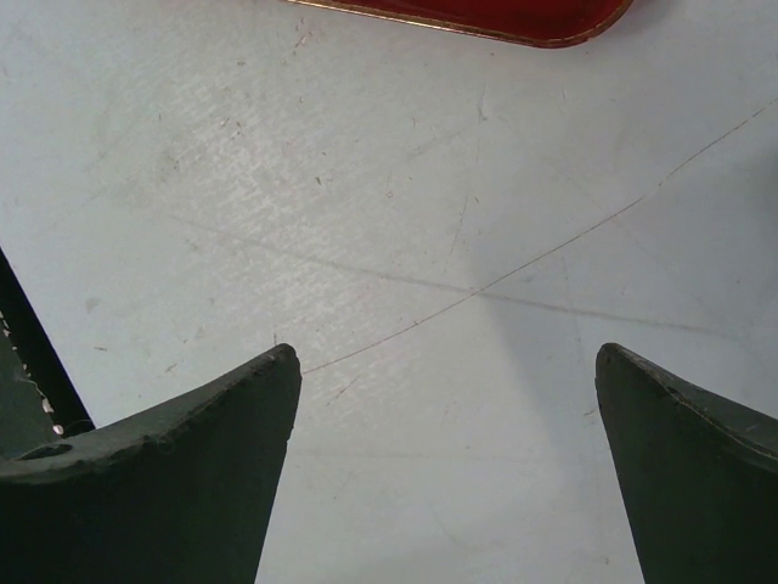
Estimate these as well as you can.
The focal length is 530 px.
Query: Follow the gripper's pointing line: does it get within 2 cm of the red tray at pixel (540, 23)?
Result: No.
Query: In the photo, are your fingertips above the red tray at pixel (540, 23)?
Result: No.
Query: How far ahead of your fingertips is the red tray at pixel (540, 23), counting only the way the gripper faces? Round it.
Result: The forward offset of the red tray at pixel (540, 23) from the gripper's fingertips along the tool axis is 5 in.
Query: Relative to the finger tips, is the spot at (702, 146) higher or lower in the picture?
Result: In the picture, the spot at (702, 146) appears higher than the finger tips.
